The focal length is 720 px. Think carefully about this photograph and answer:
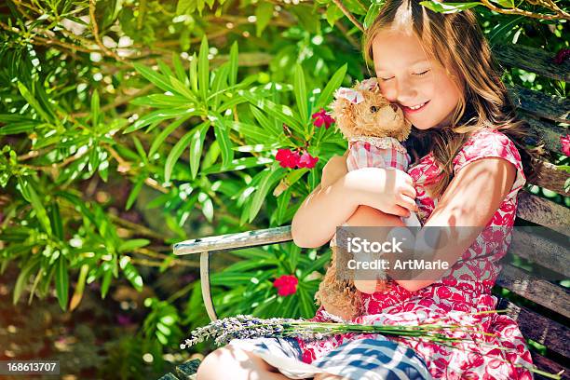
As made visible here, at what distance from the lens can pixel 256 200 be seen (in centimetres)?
266

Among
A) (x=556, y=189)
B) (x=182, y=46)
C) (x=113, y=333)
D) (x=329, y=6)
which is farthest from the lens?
(x=113, y=333)

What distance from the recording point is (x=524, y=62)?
2.30m

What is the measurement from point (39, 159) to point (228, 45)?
3.42ft

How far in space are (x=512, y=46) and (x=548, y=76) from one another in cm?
18

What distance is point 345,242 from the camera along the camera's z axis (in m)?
2.03

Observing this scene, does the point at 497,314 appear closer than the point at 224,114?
Yes

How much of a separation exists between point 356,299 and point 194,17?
5.52 ft

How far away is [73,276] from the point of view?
4.10 meters

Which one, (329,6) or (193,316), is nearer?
(329,6)

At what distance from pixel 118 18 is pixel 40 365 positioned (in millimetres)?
1690

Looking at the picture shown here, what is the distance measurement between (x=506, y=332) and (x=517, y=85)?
84cm

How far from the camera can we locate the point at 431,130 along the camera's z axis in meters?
2.11

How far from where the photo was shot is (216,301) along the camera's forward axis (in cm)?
310

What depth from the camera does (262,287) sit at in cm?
292

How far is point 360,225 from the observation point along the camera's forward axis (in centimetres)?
196

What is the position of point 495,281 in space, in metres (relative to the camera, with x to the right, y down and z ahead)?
(0.66, 0.29, 2.26)

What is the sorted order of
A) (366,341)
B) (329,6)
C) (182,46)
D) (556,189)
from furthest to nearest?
(182,46) > (329,6) > (556,189) > (366,341)

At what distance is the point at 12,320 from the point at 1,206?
0.83m

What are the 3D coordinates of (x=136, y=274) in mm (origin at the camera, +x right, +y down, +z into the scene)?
(-652, 370, 3141)

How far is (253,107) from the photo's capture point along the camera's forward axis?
8.58ft

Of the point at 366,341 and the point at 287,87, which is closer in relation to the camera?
the point at 366,341

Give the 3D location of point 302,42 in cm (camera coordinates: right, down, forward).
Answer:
(8, -68, 328)
